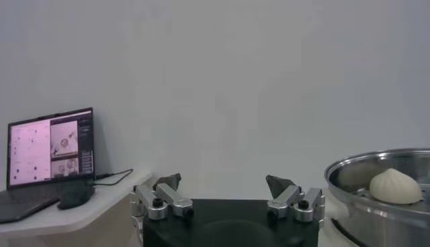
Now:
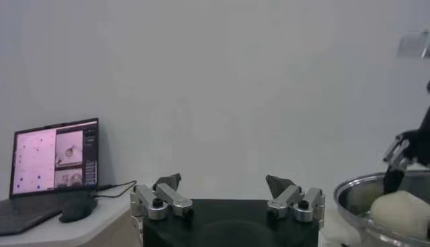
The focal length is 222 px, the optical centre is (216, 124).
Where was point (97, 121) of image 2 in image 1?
[91, 111]
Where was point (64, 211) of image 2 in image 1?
[61, 199]
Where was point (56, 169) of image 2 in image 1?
[52, 159]
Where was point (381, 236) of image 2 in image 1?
[368, 208]
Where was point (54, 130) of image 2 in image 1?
[48, 121]
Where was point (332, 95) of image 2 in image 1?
[325, 79]
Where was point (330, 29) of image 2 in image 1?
[323, 11]
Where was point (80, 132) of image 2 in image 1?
[75, 122]
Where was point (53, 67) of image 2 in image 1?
[43, 57]
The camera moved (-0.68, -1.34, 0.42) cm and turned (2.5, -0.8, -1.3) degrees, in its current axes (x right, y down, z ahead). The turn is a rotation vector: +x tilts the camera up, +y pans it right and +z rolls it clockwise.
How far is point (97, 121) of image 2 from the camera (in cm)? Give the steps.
In image 1: (91, 111)
Lens distortion: small
With the camera's turn undone = (91, 111) rotated by (-2.5, 0.8, 1.3) degrees = (95, 118)
Parallax in y = 118 - 121 = -3 px, too small to triangulate
Depth by eye: about 76.7 cm
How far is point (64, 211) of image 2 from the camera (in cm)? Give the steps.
In image 1: (61, 199)
Lens distortion: small
With the camera's turn undone = (61, 199) rotated by (-2.5, 0.8, 1.3) degrees = (61, 206)
Parallax in y = 206 - 211 = -5 px, too small to triangulate
Depth by eye: about 51.9 cm
